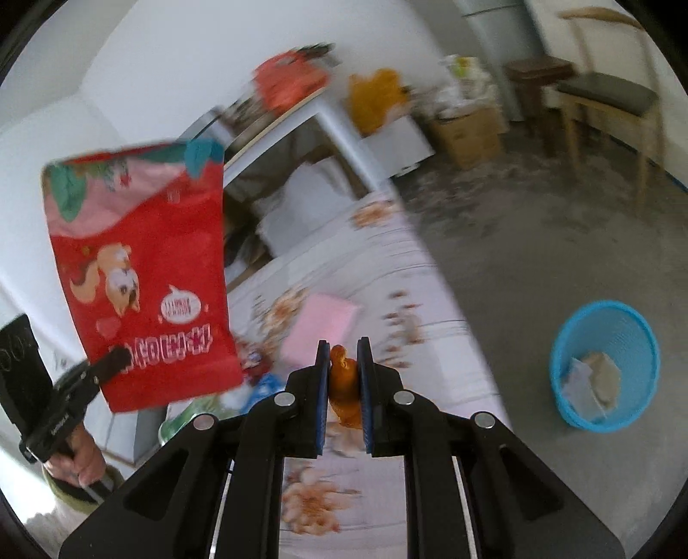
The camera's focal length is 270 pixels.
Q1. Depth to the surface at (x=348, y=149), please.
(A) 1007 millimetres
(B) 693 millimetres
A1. (B)

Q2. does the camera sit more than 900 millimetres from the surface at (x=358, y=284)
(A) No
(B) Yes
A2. (A)

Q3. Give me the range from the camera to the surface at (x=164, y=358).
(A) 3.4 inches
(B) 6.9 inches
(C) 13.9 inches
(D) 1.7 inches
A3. (B)

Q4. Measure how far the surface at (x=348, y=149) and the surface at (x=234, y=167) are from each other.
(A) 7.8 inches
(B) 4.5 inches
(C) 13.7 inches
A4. (C)

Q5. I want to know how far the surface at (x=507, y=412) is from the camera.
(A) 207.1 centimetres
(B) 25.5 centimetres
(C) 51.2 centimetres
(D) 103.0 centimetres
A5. (C)

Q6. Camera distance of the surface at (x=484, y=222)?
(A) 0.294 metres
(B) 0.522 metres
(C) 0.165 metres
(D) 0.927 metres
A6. (D)

